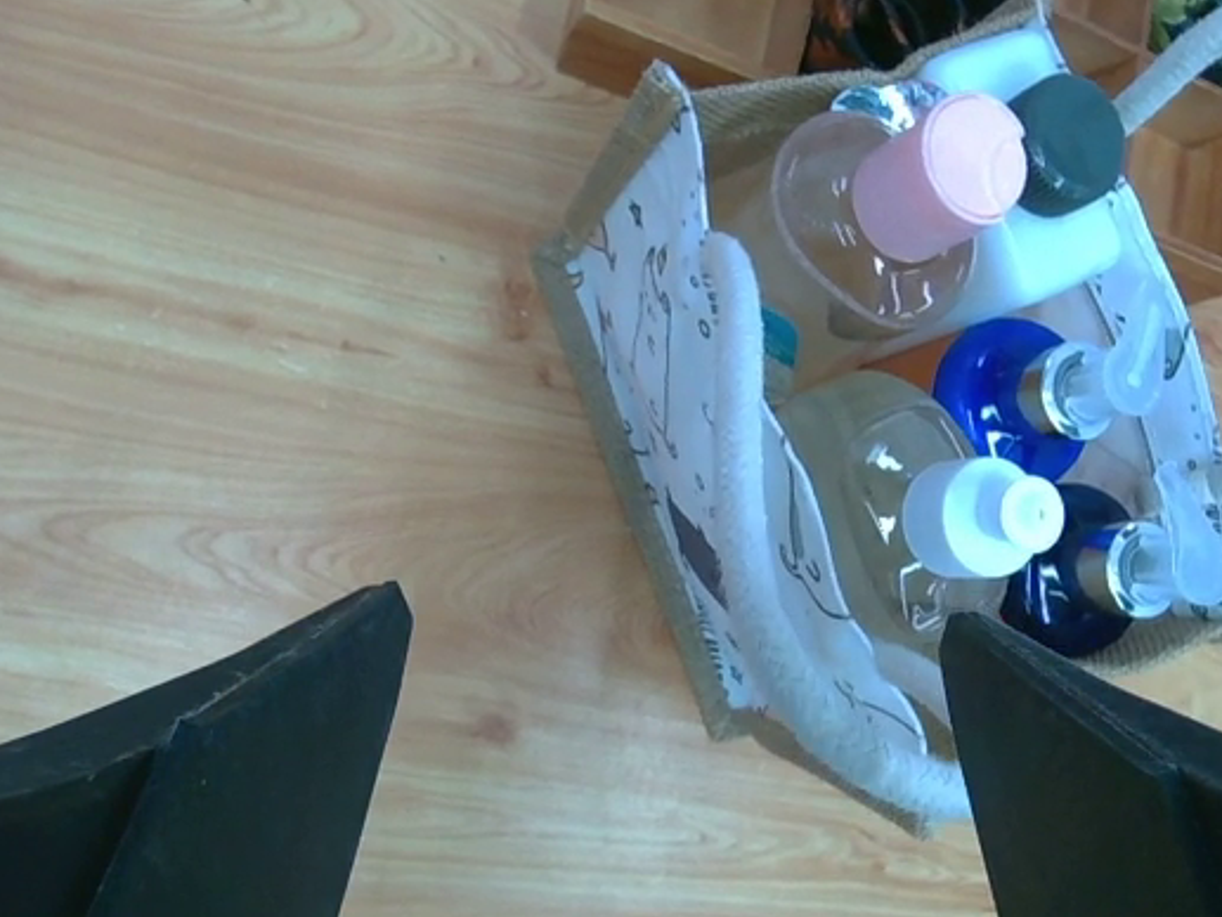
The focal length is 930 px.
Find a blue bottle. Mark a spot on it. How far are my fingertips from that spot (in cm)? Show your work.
Where the fingertips would meet: at (671, 619), depth ≈ 14.9 cm
Blue bottle: at (1031, 395), depth ≈ 26.5 cm
Ahead = object depth − fingertip depth = 26.5 − 14.9 = 11.6 cm
Right of the fingertips ≈ 10.3 cm
Down from the fingertips ≈ -5.0 cm
Distance = √(ahead² + right² + down²) = √(11.6² + 10.3² + (-5.0)²) = 16.3 cm
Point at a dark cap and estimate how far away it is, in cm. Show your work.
Location: (1074, 131)
Edge pixels: (1062, 73), (1075, 208)
Size in the image = √((1075 − 1062)² + (208 − 73)²) = 136 px
Real size ≈ 3.5 cm
Distance from the camera = focal length × real size ÷ size in the image = 930 × 3.5 ÷ 136 = 23.9 cm
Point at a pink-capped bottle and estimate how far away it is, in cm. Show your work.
Location: (859, 223)
Edge pixels: (828, 113), (925, 327)
Size in the image = √((925 − 828)² + (327 − 113)²) = 235 px
Real size ≈ 6.2 cm
Distance from the camera = focal length × real size ÷ size in the image = 930 × 6.2 ÷ 235 = 24.5 cm
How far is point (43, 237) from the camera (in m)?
0.319
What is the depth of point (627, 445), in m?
0.380
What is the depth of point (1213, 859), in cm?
7.4
